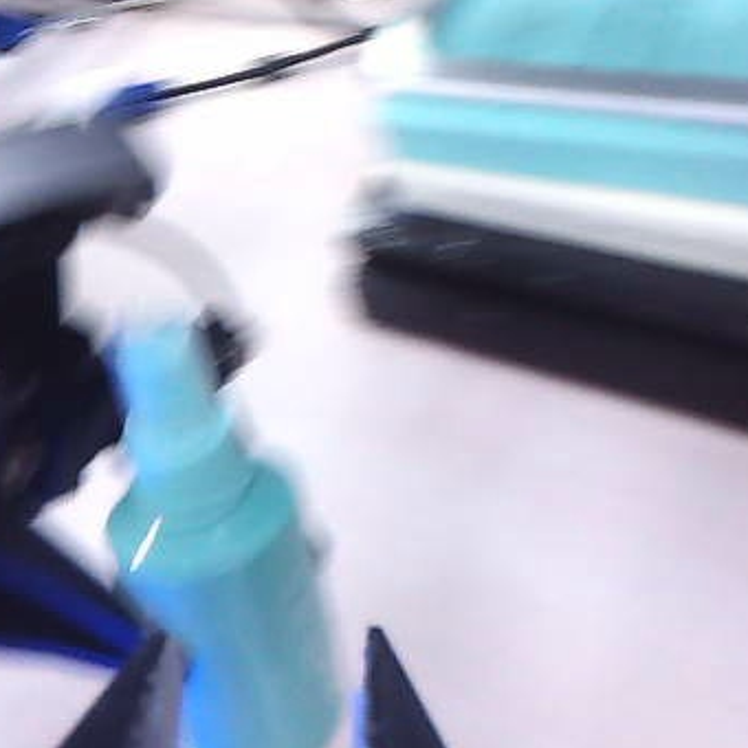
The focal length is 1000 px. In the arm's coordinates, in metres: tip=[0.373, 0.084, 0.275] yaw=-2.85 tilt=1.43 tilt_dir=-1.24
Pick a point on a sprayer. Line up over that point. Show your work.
Sprayer: pixel (232, 590)
Going straight down, the gripper lands: below the picture
Offset right in the picture ≈ -0.054 m
Offset up in the picture ≈ 0.074 m
Picture right, in the arm's axes = (cos(yaw), sin(yaw)) = (cos(-2.85), sin(-2.85)) = (-0.958, -0.287)
Picture up, in the arm's axes = (-sin(yaw), cos(yaw)) = (0.287, -0.958)
Move = offset right × picture right + offset up × picture up = -0.054 × (-0.958, -0.287) + 0.074 × (0.287, -0.958) = (0.073, -0.055) m
Goal = tip + move = (0.373, 0.084) + (0.073, -0.055) = (0.446, 0.029) m
Distance to move = √(0.073² + (-0.055)²) = 0.091 m
Already lined up (within 0.02 m)? 0.091 ≥ 0.02, so no
